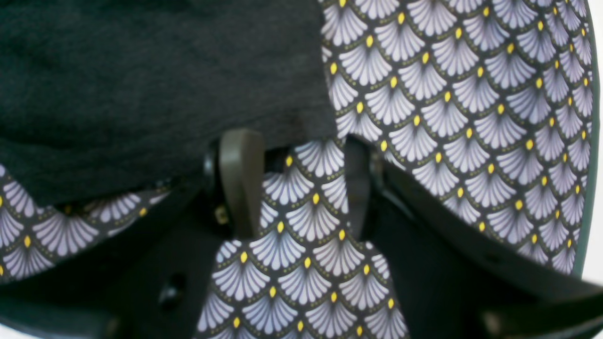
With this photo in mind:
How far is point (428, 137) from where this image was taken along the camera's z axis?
0.167 m

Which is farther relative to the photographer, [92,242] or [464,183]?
[464,183]

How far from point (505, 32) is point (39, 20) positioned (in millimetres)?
273

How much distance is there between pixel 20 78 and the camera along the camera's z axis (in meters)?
0.126

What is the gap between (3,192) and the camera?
0.431ft

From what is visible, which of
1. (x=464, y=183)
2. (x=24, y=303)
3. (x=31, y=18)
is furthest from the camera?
(x=464, y=183)

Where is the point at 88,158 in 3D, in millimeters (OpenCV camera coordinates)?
(-110, -6, 132)

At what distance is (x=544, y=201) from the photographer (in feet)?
0.601

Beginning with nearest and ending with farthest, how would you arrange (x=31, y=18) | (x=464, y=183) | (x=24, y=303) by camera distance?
1. (x=24, y=303)
2. (x=31, y=18)
3. (x=464, y=183)

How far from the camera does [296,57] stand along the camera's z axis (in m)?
0.144

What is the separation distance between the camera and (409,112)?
16.4 cm

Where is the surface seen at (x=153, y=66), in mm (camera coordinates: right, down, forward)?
(-78, -54, 134)

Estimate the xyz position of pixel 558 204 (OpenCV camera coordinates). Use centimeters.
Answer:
(18.6, 2.5, 18.5)

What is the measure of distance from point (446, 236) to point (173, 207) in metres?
0.071

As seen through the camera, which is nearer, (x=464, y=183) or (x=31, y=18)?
(x=31, y=18)

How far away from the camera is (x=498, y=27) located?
17.0 centimetres

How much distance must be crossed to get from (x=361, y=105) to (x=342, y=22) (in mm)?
50

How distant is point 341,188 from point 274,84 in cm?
7.3

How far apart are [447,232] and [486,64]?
165 mm

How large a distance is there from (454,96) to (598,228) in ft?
0.525

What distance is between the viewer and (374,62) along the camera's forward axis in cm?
15.8

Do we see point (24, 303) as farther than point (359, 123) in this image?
No

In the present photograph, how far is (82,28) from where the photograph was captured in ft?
0.425
